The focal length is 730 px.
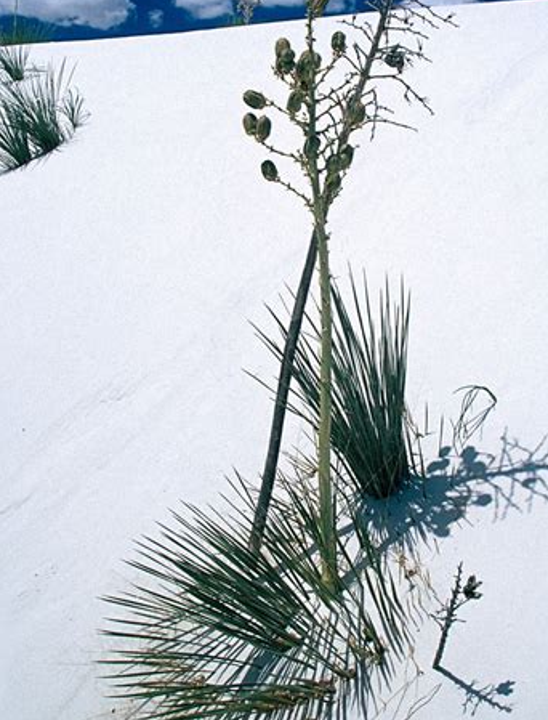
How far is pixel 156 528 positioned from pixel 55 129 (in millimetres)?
3854

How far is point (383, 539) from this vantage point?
5.79 feet

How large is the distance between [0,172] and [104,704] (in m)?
4.41

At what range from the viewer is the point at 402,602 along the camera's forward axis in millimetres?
1599

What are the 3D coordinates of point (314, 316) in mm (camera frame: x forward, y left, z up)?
(2623, -147, 156)

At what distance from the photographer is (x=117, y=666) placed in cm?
174

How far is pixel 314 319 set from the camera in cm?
257

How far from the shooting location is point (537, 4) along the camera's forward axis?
4954 mm

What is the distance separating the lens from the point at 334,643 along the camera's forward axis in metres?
1.51

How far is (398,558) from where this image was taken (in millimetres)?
1698

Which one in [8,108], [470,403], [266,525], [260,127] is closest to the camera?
[260,127]

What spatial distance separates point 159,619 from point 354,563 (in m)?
0.47

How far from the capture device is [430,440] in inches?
81.3

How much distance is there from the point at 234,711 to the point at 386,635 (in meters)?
0.34

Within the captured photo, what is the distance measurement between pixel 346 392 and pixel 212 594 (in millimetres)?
597

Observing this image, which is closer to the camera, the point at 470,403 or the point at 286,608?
the point at 286,608

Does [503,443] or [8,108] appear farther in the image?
[8,108]

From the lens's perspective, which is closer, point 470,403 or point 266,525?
point 266,525

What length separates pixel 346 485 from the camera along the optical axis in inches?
75.4

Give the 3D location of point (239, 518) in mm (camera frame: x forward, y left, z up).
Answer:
(2102, 99, -456)

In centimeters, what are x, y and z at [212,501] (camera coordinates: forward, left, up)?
(219, 18, -42)

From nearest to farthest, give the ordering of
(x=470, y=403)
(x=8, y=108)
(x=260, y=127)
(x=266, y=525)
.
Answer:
(x=260, y=127) → (x=266, y=525) → (x=470, y=403) → (x=8, y=108)

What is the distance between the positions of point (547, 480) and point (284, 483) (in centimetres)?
66
